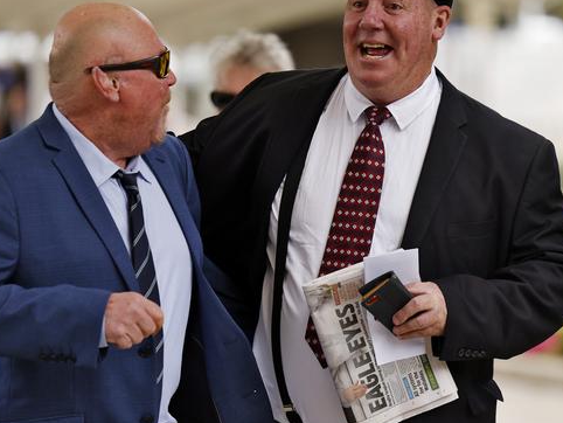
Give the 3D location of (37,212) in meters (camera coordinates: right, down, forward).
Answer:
(-0.54, 0.00, 3.10)

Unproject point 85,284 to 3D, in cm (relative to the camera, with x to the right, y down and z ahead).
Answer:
(-44, 16, 312)

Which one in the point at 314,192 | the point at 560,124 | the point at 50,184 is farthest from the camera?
the point at 560,124

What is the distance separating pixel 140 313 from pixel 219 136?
47.5 inches

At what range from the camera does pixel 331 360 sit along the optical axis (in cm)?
350

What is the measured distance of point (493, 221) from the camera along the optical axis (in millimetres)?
3593

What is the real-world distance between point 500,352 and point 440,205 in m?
0.40

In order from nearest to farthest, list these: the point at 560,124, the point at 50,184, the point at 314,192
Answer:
the point at 50,184, the point at 314,192, the point at 560,124

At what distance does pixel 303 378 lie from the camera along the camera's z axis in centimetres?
374

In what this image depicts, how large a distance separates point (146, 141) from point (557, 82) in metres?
25.8

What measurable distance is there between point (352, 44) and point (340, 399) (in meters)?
0.92

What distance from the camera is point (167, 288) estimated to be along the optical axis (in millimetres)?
3344

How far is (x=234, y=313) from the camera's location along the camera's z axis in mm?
3842

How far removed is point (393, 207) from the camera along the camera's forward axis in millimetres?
3655

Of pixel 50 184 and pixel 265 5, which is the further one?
pixel 265 5

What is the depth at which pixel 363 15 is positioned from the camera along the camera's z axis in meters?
3.63

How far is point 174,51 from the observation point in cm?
2769

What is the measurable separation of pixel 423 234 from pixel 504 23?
39789 millimetres

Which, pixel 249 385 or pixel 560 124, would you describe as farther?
pixel 560 124

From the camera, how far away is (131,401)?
3.19 m

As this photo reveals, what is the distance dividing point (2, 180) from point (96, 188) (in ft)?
0.72

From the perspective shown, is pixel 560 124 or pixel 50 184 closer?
pixel 50 184

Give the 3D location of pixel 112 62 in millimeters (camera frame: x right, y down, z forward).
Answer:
(-390, -344, 3221)
